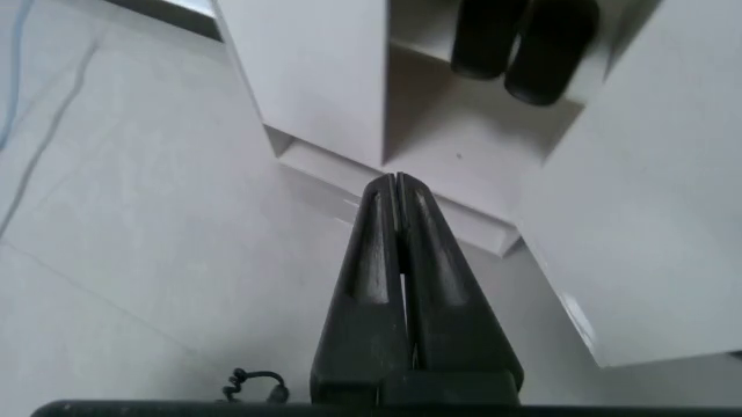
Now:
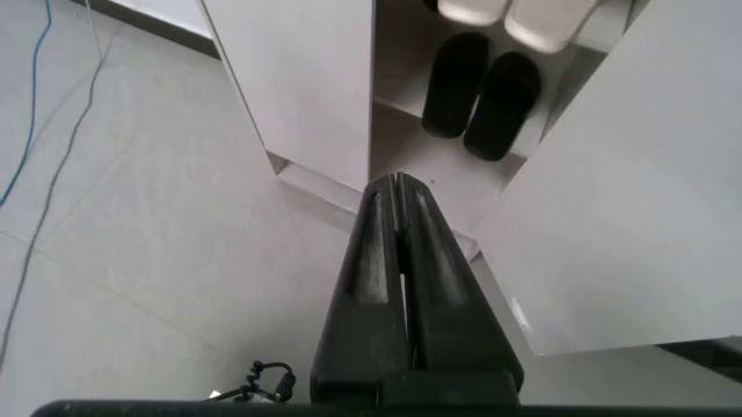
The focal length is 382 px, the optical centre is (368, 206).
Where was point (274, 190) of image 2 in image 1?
[274, 174]
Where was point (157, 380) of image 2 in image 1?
[126, 394]
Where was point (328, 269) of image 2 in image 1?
[334, 264]
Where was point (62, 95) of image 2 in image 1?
[49, 79]
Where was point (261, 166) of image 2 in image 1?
[260, 148]
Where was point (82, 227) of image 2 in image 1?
[57, 217]
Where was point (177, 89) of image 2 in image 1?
[173, 72]
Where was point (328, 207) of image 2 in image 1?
[335, 194]
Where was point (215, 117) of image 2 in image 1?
[211, 99]
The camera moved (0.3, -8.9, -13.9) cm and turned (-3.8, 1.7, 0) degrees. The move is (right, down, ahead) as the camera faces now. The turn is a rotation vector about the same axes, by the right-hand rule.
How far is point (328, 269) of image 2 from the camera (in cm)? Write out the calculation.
Same point in image 1: (334, 264)
Lens distortion: small
Corrected for the turn = (334, 264) rotated by (3.8, -1.7, 0) degrees = (323, 238)
Disparity in y = 238 − 269 = -31 px
Pixels from centre = 238 − 206 = 32 px
Depth = (focal length × move down − pixels from centre × move ahead) ÷ disparity = (382 × (-8.9) − 32 × (-13.9)) ÷ (-31) = (-3399.8 − (-444.8)) ÷ (-31) = -2955 ÷ (-31) = 95.3 cm
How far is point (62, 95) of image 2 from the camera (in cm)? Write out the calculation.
Same point in image 1: (49, 79)
Lens distortion: small
Corrected for the turn = (49, 79) rotated by (3.8, -1.7, 0) degrees = (21, 46)
Disparity in y = 46 − 95 = -49 px
Pixels from centre = 46 − 206 = -160 px
Depth = (focal length × move down − pixels from centre × move ahead) ÷ disparity = (382 × (-8.9) − (-160) × (-13.9)) ÷ (-49) = (-3399.8 − 2224) ÷ (-49) = -5623.8 ÷ (-49) = 114.8 cm
